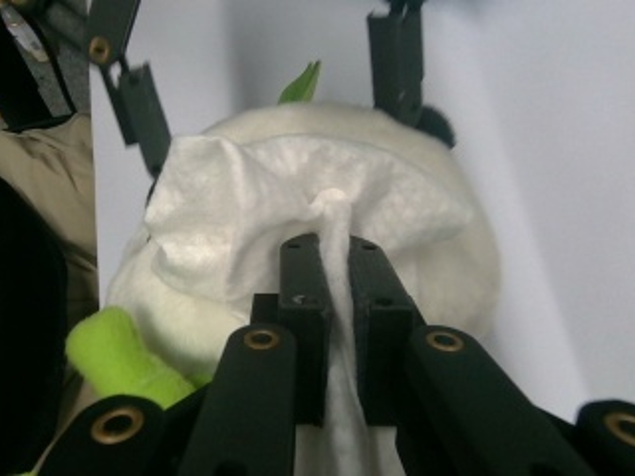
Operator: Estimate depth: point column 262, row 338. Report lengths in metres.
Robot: ~0.070 m
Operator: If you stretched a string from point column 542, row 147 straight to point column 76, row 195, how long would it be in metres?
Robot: ~0.324 m
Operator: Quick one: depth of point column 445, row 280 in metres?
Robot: ~0.126 m
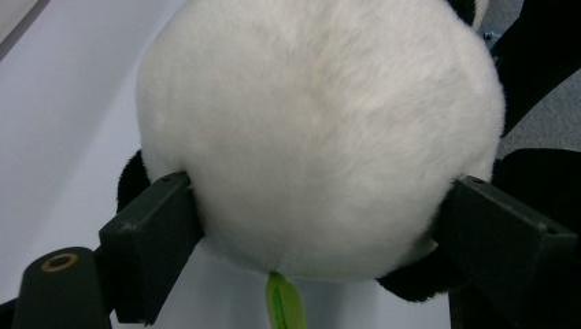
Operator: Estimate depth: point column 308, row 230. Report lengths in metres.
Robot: ~0.080 m
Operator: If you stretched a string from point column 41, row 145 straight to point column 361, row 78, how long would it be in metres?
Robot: ~0.205 m
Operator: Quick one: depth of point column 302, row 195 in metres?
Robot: ~0.076 m
